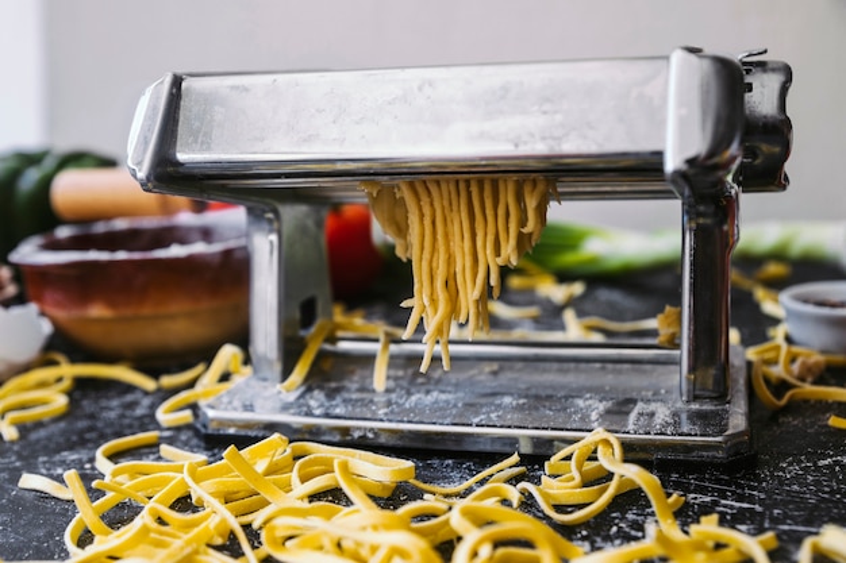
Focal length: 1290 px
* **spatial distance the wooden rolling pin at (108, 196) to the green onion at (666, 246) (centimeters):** 35.1
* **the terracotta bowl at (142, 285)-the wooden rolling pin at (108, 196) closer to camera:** terracotta bowl
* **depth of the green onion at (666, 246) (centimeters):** 82.5
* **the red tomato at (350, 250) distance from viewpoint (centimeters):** 79.6
